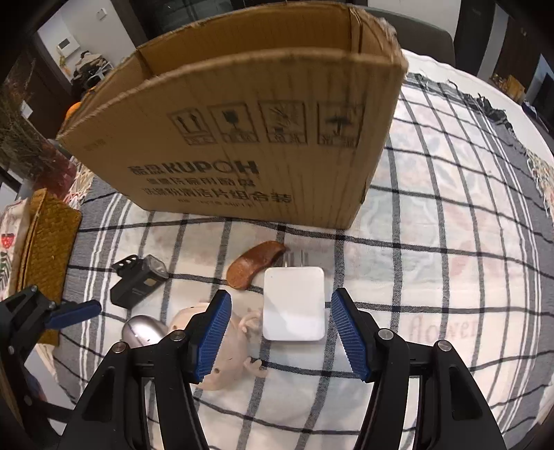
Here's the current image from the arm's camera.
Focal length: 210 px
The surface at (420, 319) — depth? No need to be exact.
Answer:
14 cm.
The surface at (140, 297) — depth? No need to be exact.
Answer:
18 cm.
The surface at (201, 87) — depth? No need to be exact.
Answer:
6 cm.
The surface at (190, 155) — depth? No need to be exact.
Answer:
10 cm.
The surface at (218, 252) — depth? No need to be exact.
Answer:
19 cm.
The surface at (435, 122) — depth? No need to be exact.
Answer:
22 cm.
